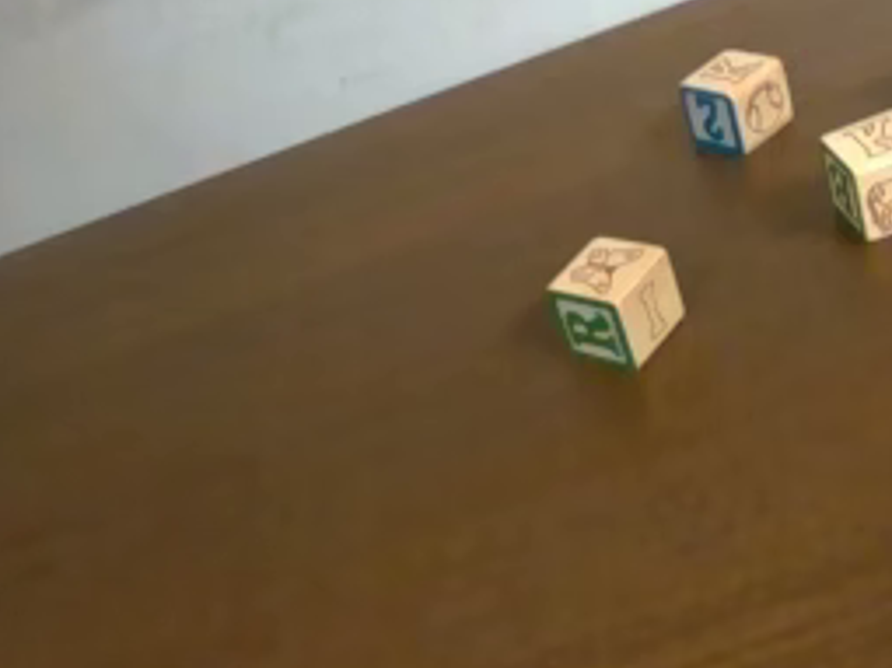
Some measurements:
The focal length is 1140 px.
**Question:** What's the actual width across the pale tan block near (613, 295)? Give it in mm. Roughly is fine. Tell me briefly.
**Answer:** Approximately 46 mm.

